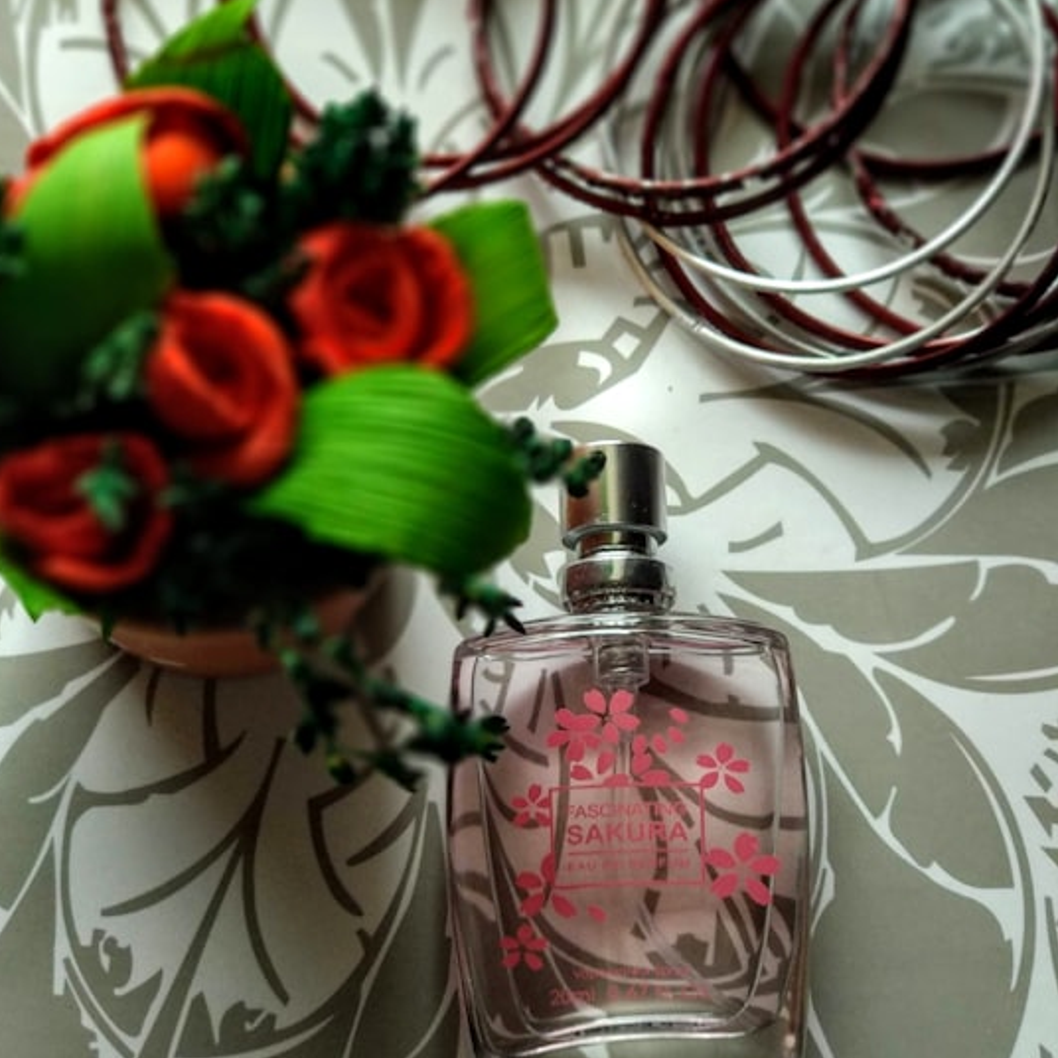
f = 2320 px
[request] Find the distance between the artificial flower arrangement and the camera. Roughly is fine.
[reply] 28 centimeters
[request] Find the distance between the terracotta flower pot @ (192, 642) and the green fabric leaf @ (77, 263). Roughly is fine.
[reply] 6 centimeters
